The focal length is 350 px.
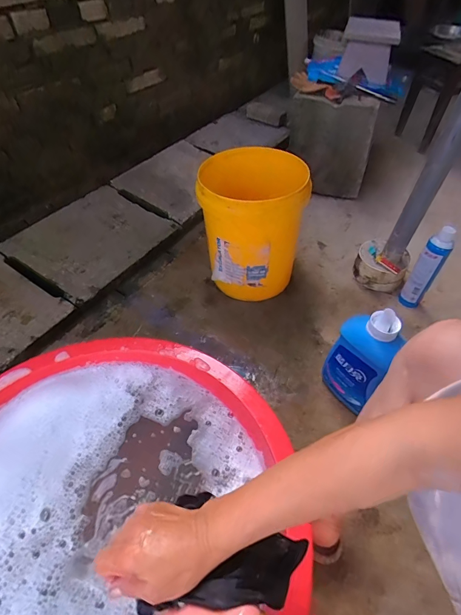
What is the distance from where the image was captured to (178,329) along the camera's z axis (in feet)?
3.441

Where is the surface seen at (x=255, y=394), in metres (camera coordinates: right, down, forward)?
(0.051, 0.176, 0.704)

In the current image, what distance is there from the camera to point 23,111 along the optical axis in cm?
113.1

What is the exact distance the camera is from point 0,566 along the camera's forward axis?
553mm

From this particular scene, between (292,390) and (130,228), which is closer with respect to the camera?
(292,390)

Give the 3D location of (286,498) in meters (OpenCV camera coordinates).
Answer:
(0.050, 0.173, 0.315)

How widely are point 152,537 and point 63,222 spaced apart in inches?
47.50

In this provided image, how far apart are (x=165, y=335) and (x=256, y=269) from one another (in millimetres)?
333

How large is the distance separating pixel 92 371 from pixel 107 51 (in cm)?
125.2

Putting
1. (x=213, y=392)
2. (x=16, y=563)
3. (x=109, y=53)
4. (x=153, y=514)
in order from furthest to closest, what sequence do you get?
(x=109, y=53), (x=213, y=392), (x=16, y=563), (x=153, y=514)

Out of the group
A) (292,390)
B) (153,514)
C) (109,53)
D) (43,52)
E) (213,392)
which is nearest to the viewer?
(153,514)

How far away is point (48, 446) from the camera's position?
26.83 inches

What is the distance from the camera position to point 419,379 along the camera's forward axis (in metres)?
0.448

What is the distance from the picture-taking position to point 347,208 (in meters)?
1.519

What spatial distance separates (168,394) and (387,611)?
0.566 meters

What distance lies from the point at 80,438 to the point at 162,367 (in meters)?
0.216

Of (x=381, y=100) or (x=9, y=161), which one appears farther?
(x=381, y=100)

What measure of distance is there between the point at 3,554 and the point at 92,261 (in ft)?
2.730

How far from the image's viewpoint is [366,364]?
752 mm

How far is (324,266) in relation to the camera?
1246 mm

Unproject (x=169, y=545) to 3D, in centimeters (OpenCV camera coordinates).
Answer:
(-5.8, 22.6, 33.1)

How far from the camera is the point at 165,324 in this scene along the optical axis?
3.482ft

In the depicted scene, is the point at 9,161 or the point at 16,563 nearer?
the point at 16,563
